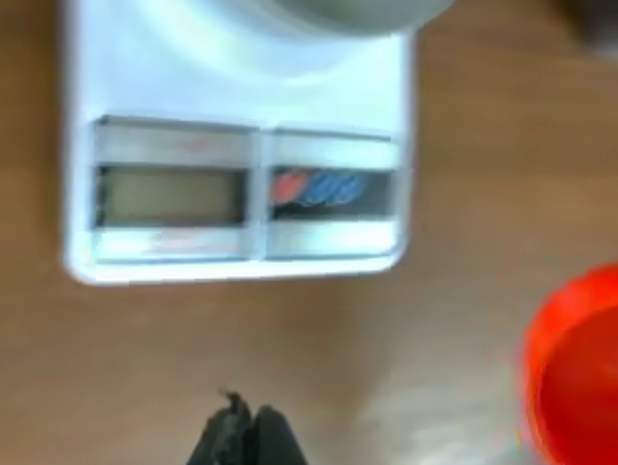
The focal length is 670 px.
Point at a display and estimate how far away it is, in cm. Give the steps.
Location: (148, 195)
Edge pixels: (99, 196), (244, 196)
Size in the image = 244 − 99 = 145 px
Physical size ≈ 5.9 cm
Distance = focal length × physical size / size in the image = 670 × 5.9 / 145 = 27.3 cm
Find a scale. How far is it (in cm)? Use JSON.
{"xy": [240, 123], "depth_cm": 27.4}
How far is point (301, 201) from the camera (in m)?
0.290
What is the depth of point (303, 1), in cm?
26.3
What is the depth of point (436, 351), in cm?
34.2
